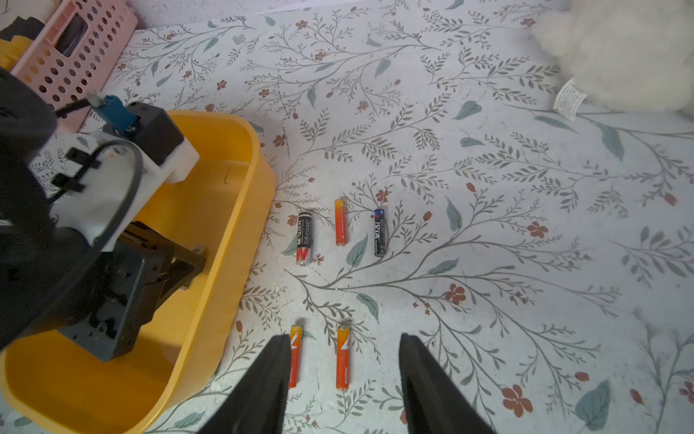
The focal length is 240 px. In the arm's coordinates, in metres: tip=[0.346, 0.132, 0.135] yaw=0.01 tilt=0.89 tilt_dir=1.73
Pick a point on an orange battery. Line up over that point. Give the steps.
Orange battery: pixel (343, 357)
Going straight down, the gripper lands at: (371, 338)
Gap right in the picture ≈ -0.022 m
Gap up in the picture ≈ -0.013 m
Picture right, in the arm's axes = (cos(yaw), sin(yaw)) = (cos(0.01), sin(0.01)) = (1.000, 0.010)
Picture up, in the arm's axes = (-sin(yaw), cos(yaw)) = (-0.010, 1.000)
Move = gap right × picture right + gap up × picture up = -0.022 × (1.000, 0.010) + (-0.013) × (-0.010, 1.000) = (-0.022, -0.013) m
New position = tip + move = (0.346, 0.132) + (-0.022, -0.013) = (0.324, 0.119) m
Distance to move = √((-0.022)² + (-0.013)²) = 0.026 m
Lined up before moving (within 0.02 m)? 0.026 ≥ 0.02, so no
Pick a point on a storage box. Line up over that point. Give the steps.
Storage box: pixel (232, 255)
Going straight down, the gripper lands at: (371, 338)
Gap right in the picture ≈ -0.107 m
Gap up in the picture ≈ 0.058 m
Picture right, in the arm's axes = (cos(yaw), sin(yaw)) = (cos(0.01), sin(0.01)) = (1.000, 0.010)
Picture up, in the arm's axes = (-sin(yaw), cos(yaw)) = (-0.010, 1.000)
Move = gap right × picture right + gap up × picture up = -0.107 × (1.000, 0.010) + 0.058 × (-0.010, 1.000) = (-0.108, 0.057) m
New position = tip + move = (0.346, 0.132) + (-0.108, 0.057) = (0.238, 0.189) m
Distance to move = √((-0.108)² + 0.057²) = 0.122 m
Lined up before moving (within 0.02 m)? 0.122 ≥ 0.02, so no
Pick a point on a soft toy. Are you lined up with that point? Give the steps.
Soft toy: pixel (619, 49)
Going straight down, the gripper lands at: (371, 338)
Gap right in the picture ≈ 0.210 m
Gap up in the picture ≈ 0.200 m
Picture right, in the arm's axes = (cos(yaw), sin(yaw)) = (cos(0.01), sin(0.01)) = (1.000, 0.010)
Picture up, in the arm's axes = (-sin(yaw), cos(yaw)) = (-0.010, 1.000)
Move = gap right × picture right + gap up × picture up = 0.210 × (1.000, 0.010) + 0.200 × (-0.010, 1.000) = (0.208, 0.202) m
New position = tip + move = (0.346, 0.132) + (0.208, 0.202) = (0.554, 0.334) m
Distance to move = √(0.208² + 0.202²) = 0.290 m
Lined up (within 0.02 m)? 0.290 ≥ 0.02, so no
